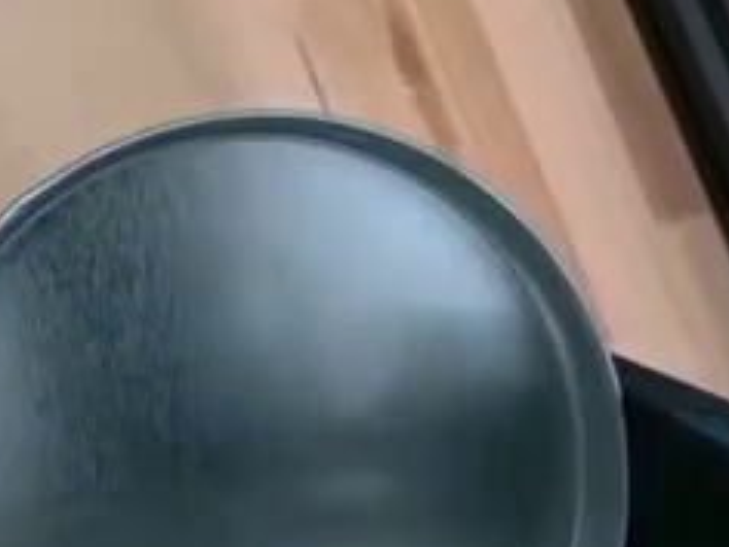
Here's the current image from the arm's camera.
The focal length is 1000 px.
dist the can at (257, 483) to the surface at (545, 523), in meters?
Roughly 0.026 meters in a straight line.

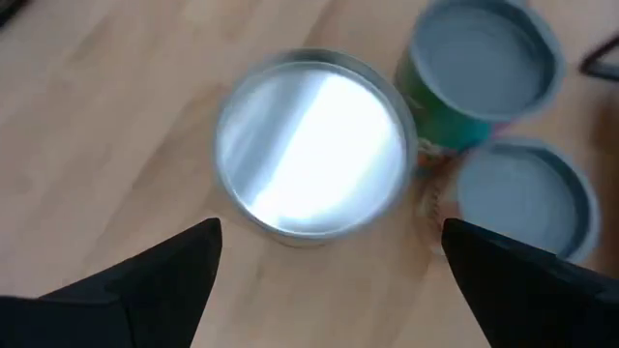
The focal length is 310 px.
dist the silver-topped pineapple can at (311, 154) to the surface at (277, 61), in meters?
Roughly 0.036 meters in a straight line.

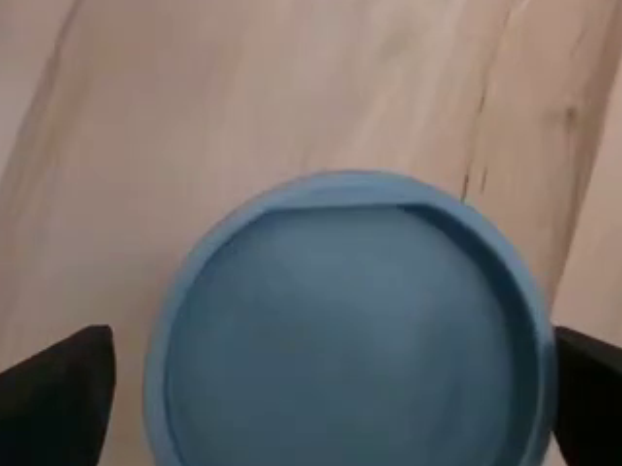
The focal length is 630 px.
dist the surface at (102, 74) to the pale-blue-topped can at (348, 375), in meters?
Roughly 0.096 meters in a straight line.

